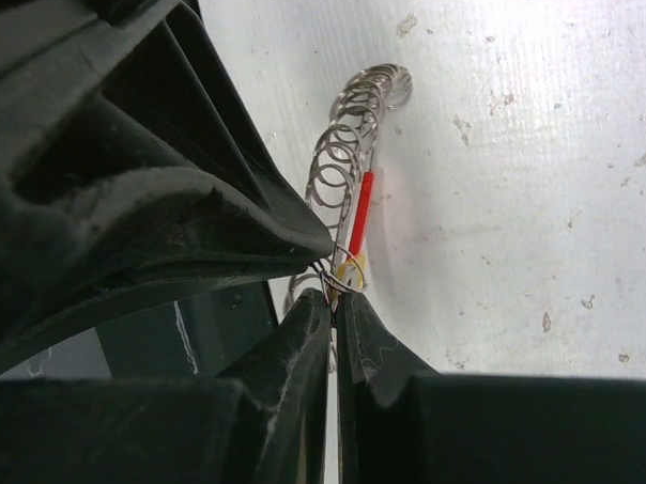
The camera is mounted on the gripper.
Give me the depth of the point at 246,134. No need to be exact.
about 13 cm

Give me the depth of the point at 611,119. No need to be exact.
about 22 cm

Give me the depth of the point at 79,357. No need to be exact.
about 35 cm

